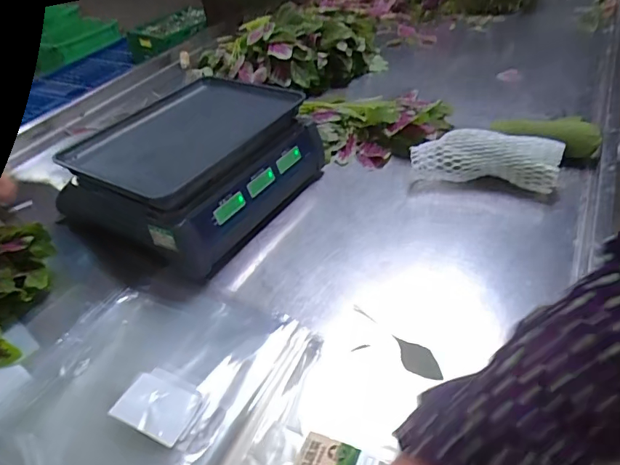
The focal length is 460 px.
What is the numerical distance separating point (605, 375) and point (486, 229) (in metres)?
0.42

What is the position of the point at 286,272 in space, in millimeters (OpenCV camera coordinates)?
(-33, 55, 640)

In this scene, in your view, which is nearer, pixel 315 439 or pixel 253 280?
pixel 315 439

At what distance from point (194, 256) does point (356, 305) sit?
0.23 m

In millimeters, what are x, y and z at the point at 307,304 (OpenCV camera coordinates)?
(-4, 93, 595)

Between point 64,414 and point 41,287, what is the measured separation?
0.21 meters

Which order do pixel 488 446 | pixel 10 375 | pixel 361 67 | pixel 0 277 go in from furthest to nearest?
pixel 361 67 → pixel 0 277 → pixel 10 375 → pixel 488 446

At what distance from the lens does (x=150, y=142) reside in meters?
1.01

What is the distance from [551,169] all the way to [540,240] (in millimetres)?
119

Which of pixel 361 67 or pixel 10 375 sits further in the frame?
pixel 361 67

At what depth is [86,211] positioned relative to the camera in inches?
28.29

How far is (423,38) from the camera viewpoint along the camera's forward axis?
4.026 ft

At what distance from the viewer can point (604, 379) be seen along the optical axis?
10.60 inches

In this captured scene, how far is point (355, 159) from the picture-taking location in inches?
32.72

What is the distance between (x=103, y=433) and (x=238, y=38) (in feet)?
2.58

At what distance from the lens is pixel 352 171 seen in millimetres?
818

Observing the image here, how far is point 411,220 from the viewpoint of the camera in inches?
27.81

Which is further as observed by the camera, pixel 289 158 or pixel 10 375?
pixel 289 158

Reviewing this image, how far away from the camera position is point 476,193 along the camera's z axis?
0.74m

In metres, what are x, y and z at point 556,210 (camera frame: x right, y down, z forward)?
(0.371, -0.033, 0.695)

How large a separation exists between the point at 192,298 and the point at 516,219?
1.573ft

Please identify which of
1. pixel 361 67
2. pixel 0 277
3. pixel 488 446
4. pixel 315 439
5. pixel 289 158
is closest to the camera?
pixel 488 446

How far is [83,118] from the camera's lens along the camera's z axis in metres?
1.06
